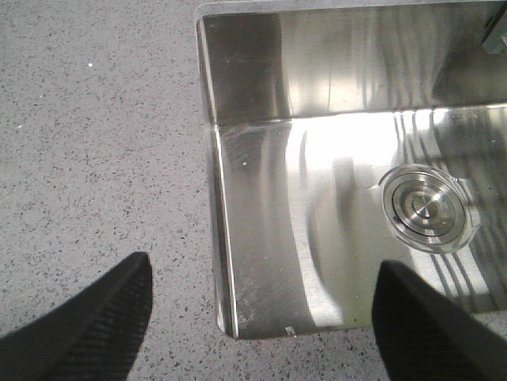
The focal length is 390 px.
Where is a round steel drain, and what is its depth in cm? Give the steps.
Pixel: (428, 208)
Opposite edges: (416, 164), (435, 253)
Size in pixels = sqrt((435 - 416)^2 + (253 - 164)^2) = 91 px
Physical size ≈ 12.9 cm
Depth = focal length * physical size / size in pixels = 390 * 12.9 / 91 = 55.3 cm
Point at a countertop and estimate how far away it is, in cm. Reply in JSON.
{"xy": [104, 143], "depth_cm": 32.2}
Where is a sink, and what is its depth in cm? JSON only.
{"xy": [301, 254], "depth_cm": 47.8}
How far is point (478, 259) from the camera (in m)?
0.503
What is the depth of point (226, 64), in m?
0.455
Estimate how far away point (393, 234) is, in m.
0.515
